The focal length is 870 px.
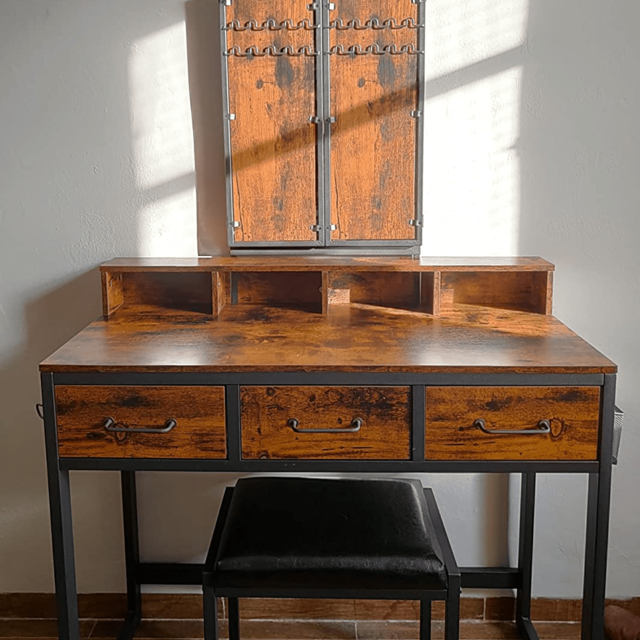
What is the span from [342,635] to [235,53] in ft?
5.26

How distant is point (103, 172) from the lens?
91.3 inches

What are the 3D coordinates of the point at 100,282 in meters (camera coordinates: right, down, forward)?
(-0.59, -0.10, 2.34)

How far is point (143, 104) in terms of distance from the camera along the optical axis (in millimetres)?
2285

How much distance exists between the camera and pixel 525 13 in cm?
222

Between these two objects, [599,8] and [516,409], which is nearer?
[516,409]

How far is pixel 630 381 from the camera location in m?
2.39

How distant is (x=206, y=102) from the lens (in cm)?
228

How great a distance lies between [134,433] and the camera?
1.76 meters

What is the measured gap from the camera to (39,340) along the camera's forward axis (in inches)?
94.8

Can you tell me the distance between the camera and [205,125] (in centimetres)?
229

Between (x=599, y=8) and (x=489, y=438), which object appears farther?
(x=599, y=8)

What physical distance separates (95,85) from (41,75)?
0.47 feet

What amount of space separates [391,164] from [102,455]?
1044 millimetres

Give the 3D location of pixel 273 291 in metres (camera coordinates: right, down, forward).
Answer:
(-0.12, -0.07, 2.31)

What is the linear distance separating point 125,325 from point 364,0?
3.29 ft

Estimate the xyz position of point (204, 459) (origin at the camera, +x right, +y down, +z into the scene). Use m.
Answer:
(-0.23, 0.28, 1.77)

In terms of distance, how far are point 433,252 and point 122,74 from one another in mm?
937

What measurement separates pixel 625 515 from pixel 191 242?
1.44 metres

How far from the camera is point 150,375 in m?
1.73

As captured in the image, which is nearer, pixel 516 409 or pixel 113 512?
pixel 516 409
